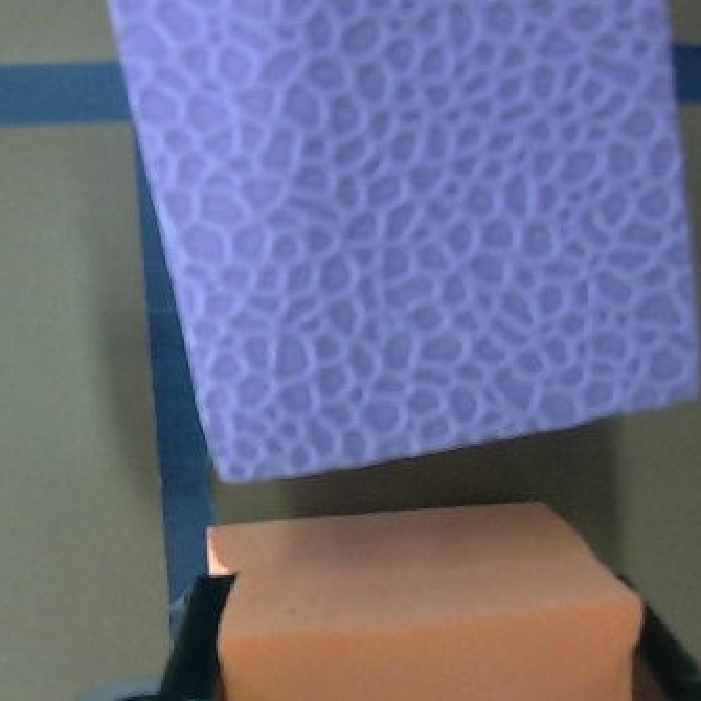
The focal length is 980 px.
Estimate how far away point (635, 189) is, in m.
0.11
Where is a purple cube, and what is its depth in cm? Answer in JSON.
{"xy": [413, 181], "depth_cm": 10.9}
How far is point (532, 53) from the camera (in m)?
0.11
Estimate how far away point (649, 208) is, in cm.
11.0
